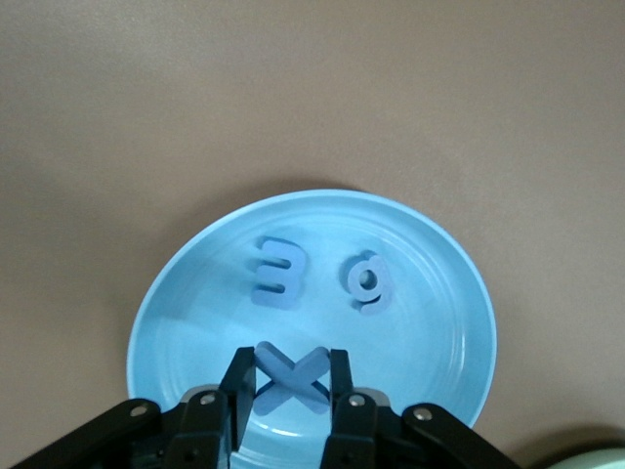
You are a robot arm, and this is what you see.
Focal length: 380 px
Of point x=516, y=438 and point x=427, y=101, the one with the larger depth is point x=516, y=438.
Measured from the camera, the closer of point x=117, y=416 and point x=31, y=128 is point x=117, y=416.
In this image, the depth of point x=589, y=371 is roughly 26cm.
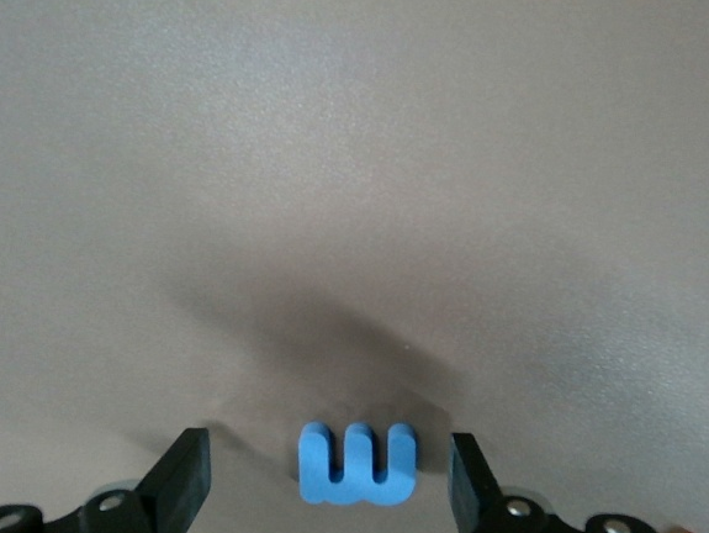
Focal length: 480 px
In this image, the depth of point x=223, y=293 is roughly 15cm.
